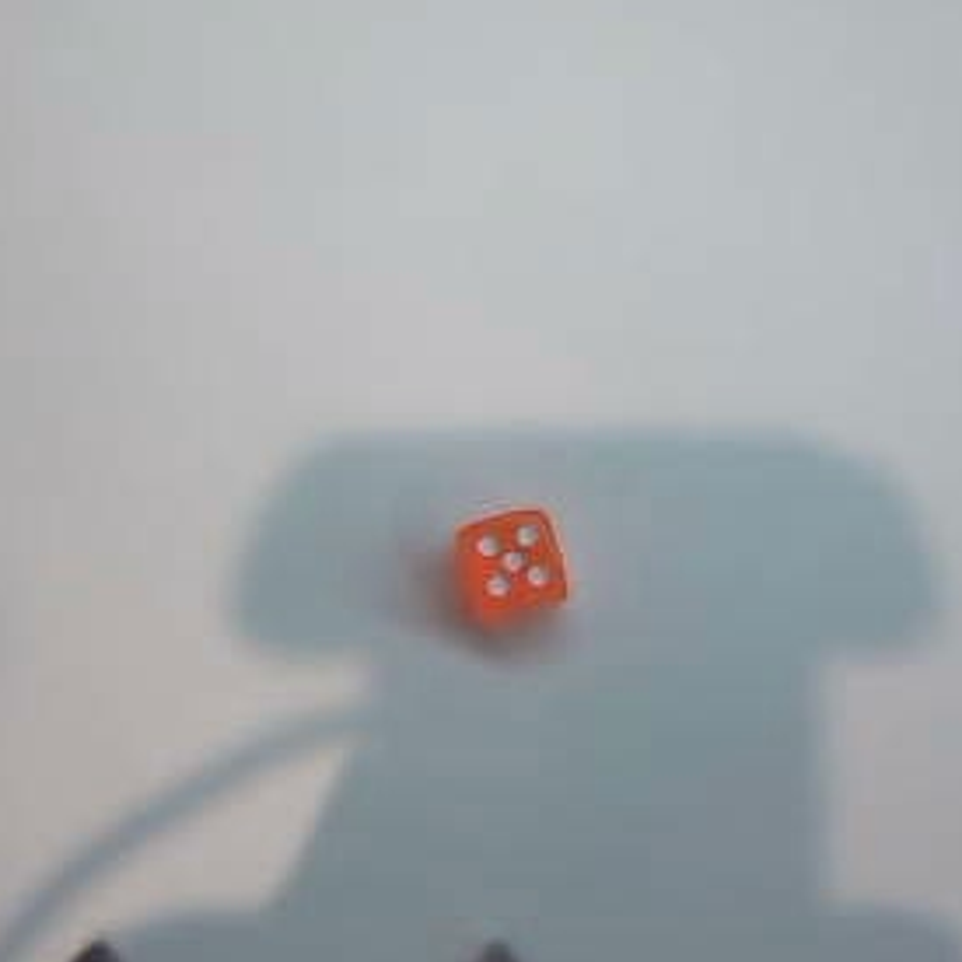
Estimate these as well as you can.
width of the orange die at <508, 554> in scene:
0.5 inches
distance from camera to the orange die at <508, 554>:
7.5 inches
